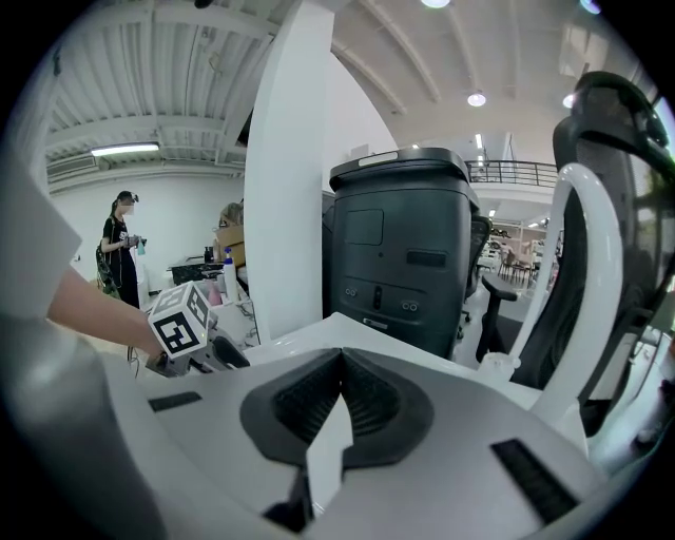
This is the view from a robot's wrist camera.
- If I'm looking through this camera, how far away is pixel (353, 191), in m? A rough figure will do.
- About 0.56 m from the camera.
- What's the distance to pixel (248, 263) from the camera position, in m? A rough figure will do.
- Roughly 0.58 m from the viewpoint.
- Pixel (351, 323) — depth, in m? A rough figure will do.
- About 0.48 m from the camera.
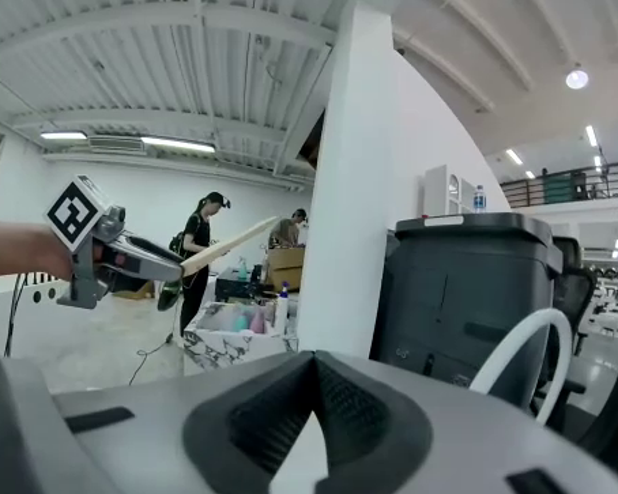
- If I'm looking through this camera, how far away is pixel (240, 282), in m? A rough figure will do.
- About 1.74 m from the camera.
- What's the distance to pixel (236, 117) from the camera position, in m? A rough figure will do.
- Roughly 2.58 m from the viewpoint.
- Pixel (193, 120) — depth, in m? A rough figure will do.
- About 2.45 m from the camera.
